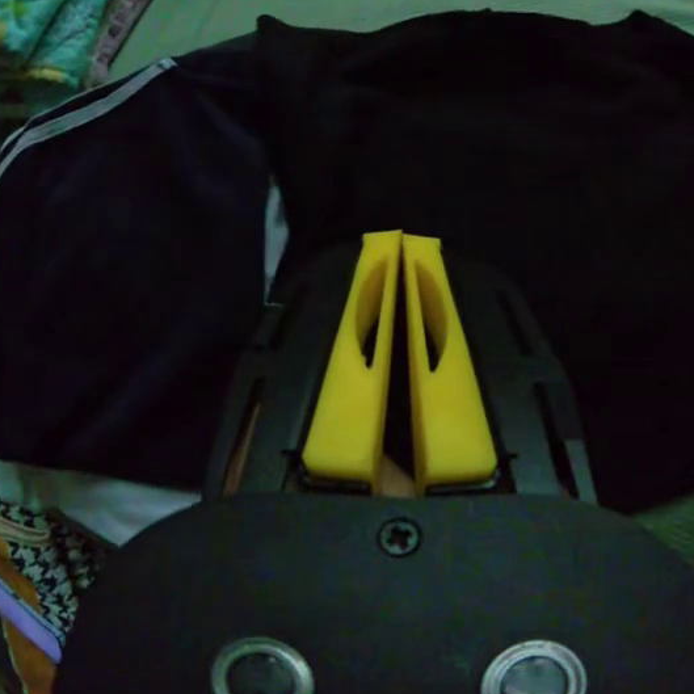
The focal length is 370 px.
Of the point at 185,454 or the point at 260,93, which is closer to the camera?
the point at 260,93

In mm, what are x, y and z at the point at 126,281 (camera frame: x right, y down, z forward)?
(-132, -32, 199)

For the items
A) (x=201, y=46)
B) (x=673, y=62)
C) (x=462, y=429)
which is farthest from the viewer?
(x=201, y=46)

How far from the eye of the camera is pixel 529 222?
198 mm

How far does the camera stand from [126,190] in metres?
0.189

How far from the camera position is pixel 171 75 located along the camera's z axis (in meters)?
0.171

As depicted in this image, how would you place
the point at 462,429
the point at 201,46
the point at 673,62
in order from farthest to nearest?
the point at 201,46
the point at 673,62
the point at 462,429

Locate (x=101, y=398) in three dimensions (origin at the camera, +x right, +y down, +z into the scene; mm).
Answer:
(-158, 40, 215)

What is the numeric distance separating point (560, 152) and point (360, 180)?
137mm

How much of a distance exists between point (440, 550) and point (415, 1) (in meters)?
0.362

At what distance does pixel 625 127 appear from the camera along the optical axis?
0.178 meters

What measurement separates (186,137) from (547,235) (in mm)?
226

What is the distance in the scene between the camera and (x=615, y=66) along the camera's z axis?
0.172m

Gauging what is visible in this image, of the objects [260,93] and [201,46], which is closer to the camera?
[260,93]

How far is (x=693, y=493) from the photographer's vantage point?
0.176m

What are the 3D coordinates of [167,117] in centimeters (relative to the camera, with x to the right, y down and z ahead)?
(-11.3, -12.7, 17.8)

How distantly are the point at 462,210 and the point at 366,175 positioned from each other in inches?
2.55

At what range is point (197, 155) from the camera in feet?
0.596

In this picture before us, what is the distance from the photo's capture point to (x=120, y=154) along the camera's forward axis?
18.6 cm

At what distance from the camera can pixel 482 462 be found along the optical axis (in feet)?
0.220

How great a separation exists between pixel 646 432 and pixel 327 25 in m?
0.398

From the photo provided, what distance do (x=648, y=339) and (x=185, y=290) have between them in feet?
0.921

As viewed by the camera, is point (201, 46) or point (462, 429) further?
point (201, 46)
